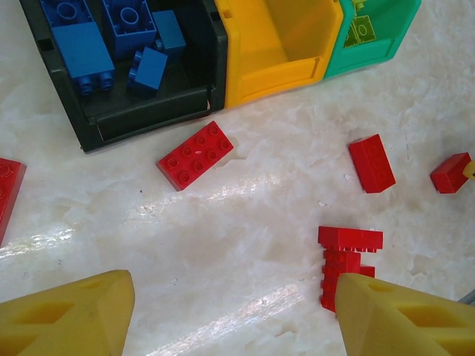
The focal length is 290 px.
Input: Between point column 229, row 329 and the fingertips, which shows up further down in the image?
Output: point column 229, row 329
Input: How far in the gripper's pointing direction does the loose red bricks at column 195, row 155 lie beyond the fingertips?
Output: 17 cm
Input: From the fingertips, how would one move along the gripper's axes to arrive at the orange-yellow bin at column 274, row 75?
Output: right 4 cm, then up 4 cm, then forward 21 cm
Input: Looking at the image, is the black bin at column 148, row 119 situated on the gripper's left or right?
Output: left
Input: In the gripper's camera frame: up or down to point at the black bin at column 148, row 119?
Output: up
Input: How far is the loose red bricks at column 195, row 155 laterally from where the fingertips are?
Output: left 3 cm
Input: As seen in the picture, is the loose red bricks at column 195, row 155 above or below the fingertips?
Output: above
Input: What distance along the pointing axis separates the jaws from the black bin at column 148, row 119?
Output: 15 cm
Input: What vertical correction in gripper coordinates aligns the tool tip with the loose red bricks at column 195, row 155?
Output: down 2 cm
